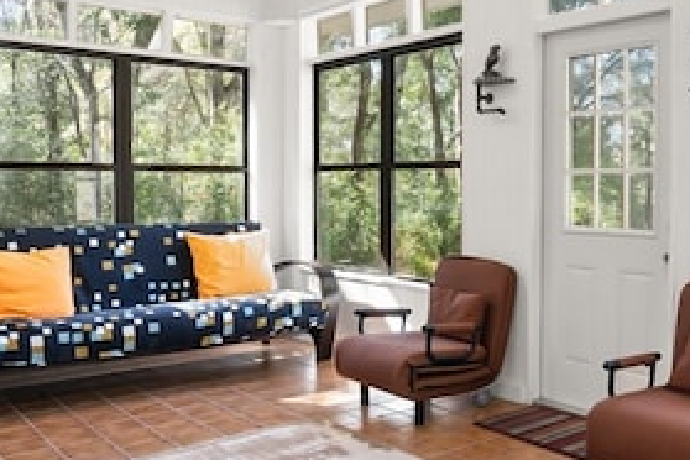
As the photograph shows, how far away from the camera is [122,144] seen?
6.13 m

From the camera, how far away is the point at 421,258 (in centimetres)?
550

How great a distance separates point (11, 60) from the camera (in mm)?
5775

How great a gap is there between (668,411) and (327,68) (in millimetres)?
4252

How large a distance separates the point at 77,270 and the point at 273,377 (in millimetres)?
1415

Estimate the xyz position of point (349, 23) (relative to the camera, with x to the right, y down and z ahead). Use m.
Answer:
(0.06, -1.57, 6.02)

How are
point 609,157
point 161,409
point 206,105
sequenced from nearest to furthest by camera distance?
point 609,157
point 161,409
point 206,105

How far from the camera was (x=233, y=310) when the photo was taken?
17.0 ft

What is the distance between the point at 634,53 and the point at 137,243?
354 cm

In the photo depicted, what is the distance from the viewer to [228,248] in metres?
5.79

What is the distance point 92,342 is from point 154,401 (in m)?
0.49

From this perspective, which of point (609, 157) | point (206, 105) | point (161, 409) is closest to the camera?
point (609, 157)

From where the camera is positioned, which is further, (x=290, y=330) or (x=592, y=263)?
(x=290, y=330)

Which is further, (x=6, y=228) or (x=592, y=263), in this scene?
(x=6, y=228)

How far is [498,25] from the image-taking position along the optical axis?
446 centimetres

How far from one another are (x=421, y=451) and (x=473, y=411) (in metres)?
0.68

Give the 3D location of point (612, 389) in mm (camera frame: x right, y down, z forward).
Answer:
(1123, 672, 3205)

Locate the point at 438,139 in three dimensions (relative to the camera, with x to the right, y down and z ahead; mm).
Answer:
(643, -609, 5254)

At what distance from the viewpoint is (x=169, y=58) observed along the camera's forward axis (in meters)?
6.26

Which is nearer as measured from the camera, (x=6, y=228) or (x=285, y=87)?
(x=6, y=228)

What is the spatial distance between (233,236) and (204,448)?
2183 millimetres

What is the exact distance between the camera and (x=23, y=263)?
5.15 metres

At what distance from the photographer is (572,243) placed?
13.7ft
